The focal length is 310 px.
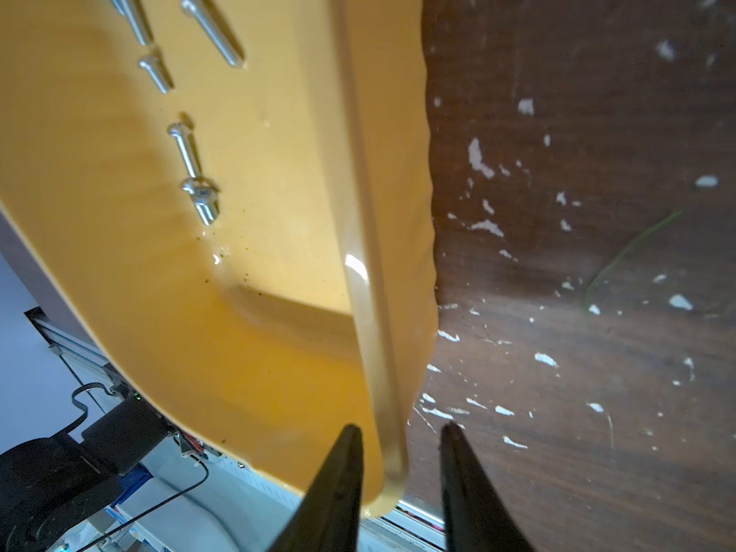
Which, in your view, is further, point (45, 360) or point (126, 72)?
point (45, 360)

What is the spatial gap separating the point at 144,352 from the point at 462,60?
0.184m

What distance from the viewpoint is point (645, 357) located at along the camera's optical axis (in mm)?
100

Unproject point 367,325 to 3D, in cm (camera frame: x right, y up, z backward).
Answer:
(0.0, -1.1, -7.2)

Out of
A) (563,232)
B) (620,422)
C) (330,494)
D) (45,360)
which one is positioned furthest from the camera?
(45,360)

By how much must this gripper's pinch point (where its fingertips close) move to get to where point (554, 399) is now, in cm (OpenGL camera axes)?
(7.0, 0.0, -3.1)

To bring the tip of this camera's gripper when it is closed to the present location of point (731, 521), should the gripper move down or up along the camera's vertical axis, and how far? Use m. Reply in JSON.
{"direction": "down", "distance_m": 0.043}

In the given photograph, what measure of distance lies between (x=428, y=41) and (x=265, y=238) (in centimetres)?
11.2

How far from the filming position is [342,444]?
0.083 metres

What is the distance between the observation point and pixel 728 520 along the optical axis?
4.46 inches

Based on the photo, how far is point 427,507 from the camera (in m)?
0.219

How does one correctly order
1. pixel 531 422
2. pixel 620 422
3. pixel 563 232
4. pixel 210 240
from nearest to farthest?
pixel 563 232, pixel 620 422, pixel 531 422, pixel 210 240

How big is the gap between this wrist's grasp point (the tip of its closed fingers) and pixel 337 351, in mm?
85

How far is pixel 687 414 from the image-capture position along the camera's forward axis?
0.334 ft

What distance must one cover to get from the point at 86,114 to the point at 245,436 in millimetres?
147

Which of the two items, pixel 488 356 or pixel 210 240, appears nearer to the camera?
pixel 488 356

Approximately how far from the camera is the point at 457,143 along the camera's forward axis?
9.9 cm

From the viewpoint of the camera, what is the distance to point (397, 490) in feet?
0.309

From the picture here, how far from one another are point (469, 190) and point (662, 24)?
0.189 feet

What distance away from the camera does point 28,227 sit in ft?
0.425

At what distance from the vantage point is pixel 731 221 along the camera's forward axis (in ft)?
0.240

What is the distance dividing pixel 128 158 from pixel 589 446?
0.788 feet

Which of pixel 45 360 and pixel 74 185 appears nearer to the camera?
pixel 74 185

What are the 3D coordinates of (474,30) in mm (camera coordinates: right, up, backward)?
(30, 64, -83)

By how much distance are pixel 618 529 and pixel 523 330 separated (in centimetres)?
11.7

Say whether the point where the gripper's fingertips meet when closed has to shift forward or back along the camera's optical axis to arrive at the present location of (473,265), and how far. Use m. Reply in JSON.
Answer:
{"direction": "forward", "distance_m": 0.020}

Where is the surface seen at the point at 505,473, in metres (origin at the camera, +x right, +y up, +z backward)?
(0.075, -0.100, -0.163)
